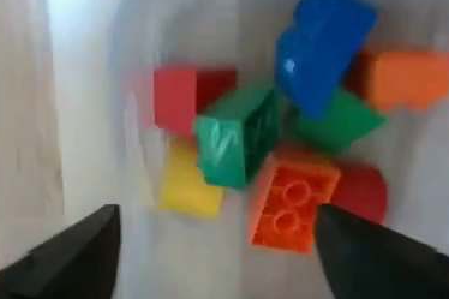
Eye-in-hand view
### Sweeping your eyes across this photo in one direction, from which side, right or left, should you start so that the green block @ x=238, y=124 is seen before the red block @ x=360, y=196?
Left.

### With a left-right mirroring error, which side of the gripper would the red block @ x=360, y=196 show up on in the camera image, right or left?
Left.

### Suppose two grippers wait at opposite side edges of the image. Which one, left or right, has the longer reach to the small orange block @ x=299, y=177?
Left.

